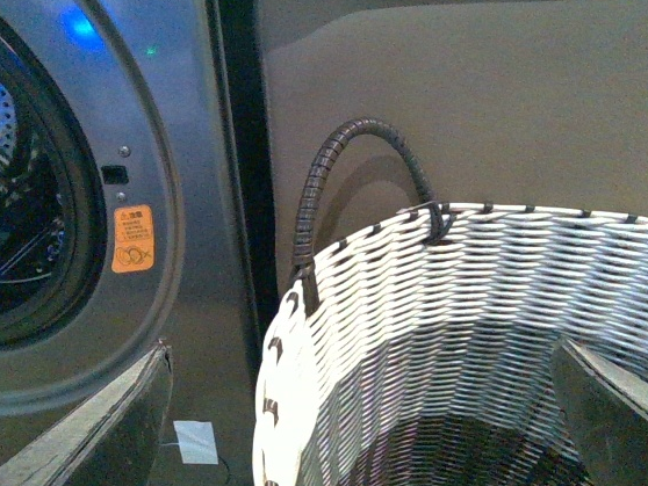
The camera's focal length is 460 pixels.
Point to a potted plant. No potted plant in view, so I can't say.
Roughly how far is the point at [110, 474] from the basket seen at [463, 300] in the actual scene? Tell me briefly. My estimate is 37.6 centimeters.
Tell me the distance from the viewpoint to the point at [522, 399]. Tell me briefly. 46.4 centimeters from the camera.
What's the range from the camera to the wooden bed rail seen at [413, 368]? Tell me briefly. I can't tell, because I don't see any wooden bed rail.
